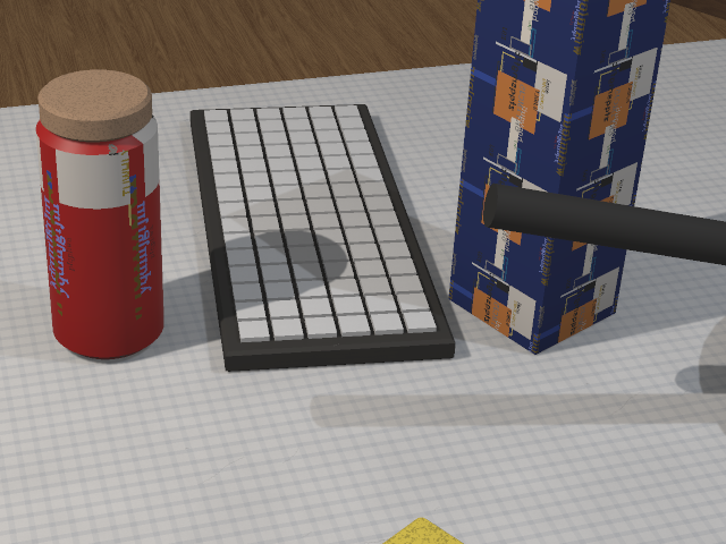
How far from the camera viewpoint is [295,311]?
2.689 ft

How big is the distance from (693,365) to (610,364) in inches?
1.88

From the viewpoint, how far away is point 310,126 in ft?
3.326

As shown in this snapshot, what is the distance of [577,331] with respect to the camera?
2.765 ft

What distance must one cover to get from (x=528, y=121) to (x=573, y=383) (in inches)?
5.93

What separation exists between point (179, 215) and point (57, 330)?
0.162 metres

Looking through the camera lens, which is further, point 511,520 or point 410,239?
point 410,239

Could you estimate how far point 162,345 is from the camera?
81.4 centimetres

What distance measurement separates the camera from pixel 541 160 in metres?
0.766

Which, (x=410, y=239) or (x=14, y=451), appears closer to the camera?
(x=14, y=451)

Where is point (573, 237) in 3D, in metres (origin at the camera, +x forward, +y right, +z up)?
(0.698, 0.102, 0.017)

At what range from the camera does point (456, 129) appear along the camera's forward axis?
1.057 m

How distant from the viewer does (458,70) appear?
1.144 metres

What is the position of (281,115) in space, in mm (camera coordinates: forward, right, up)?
(1033, -59, 113)

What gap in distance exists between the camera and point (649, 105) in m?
0.786

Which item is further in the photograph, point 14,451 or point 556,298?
point 556,298

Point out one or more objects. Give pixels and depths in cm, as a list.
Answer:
- jar (101, 212): 74.1 cm
- keyboard (311, 241): 88.3 cm

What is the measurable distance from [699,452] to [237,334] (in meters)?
0.258
